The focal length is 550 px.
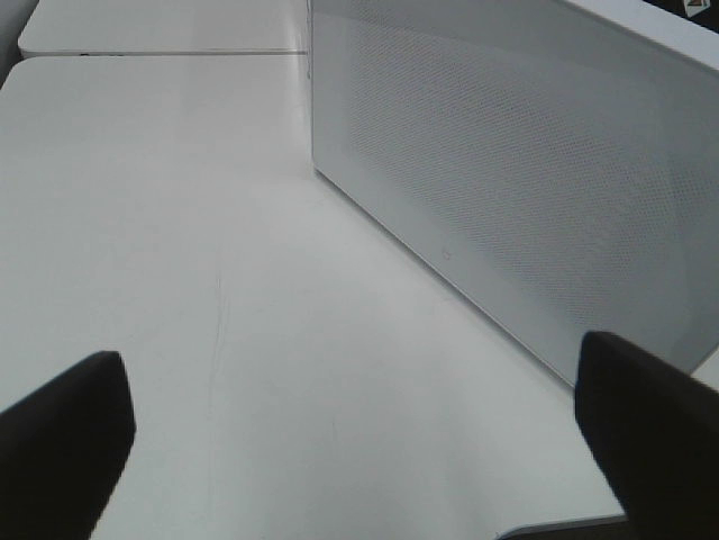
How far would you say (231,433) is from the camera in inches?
14.65

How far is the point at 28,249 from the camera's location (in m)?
0.473

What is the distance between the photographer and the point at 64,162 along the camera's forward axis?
54.8 centimetres

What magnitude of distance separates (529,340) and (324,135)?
9.83 inches

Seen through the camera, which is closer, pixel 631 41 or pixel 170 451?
pixel 631 41

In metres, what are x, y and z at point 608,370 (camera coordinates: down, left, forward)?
(0.024, -0.049, 0.108)

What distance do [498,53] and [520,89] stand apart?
24 millimetres

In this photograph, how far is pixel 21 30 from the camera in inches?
28.31

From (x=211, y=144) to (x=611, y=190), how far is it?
0.405m

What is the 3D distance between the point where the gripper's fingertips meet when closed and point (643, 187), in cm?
22.6

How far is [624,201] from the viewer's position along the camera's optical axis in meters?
0.295

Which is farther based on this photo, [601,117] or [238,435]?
[238,435]

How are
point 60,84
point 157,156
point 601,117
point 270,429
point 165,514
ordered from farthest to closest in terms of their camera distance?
point 60,84 → point 157,156 → point 270,429 → point 165,514 → point 601,117

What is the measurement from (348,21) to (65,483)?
1.220 ft

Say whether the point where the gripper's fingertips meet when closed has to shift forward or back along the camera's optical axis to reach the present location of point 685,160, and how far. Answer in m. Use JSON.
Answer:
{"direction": "forward", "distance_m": 0.139}

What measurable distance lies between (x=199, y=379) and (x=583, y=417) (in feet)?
1.071

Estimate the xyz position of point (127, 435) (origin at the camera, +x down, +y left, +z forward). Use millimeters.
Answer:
(40, 49, 119)

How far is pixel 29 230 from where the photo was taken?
48.7cm

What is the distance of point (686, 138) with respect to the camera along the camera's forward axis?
255mm

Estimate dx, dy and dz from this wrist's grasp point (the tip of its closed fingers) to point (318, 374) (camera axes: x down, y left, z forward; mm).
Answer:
(62, 28, 283)

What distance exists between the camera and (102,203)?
20.16 inches

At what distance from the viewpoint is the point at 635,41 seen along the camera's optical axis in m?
0.254

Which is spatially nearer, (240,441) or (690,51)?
(690,51)

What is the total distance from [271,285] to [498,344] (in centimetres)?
18.6

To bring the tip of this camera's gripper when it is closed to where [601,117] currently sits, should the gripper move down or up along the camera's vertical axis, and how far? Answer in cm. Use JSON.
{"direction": "up", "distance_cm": 9.6}

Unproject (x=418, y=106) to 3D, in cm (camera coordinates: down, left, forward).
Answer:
(-9.7, -4.3, 38.6)

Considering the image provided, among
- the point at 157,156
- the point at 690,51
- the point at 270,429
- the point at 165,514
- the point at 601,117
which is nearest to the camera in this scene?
the point at 690,51
